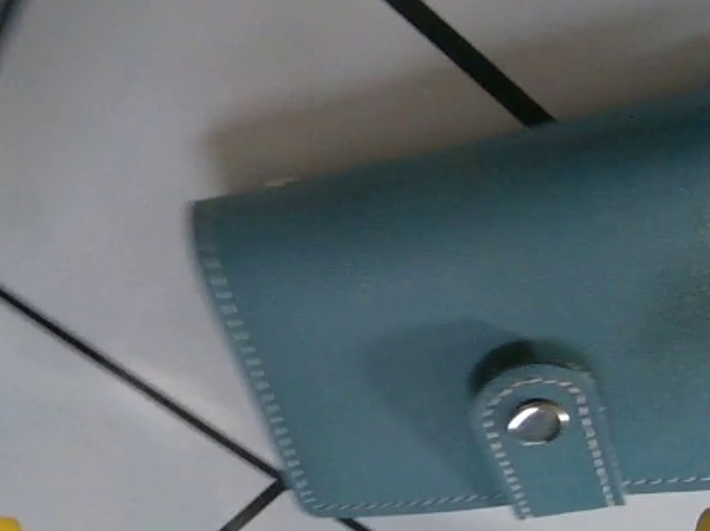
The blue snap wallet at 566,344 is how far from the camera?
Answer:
11 cm, roughly.
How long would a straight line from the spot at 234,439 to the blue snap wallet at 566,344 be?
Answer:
About 8 cm, straight-line.
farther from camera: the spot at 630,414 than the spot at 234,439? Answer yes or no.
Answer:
no
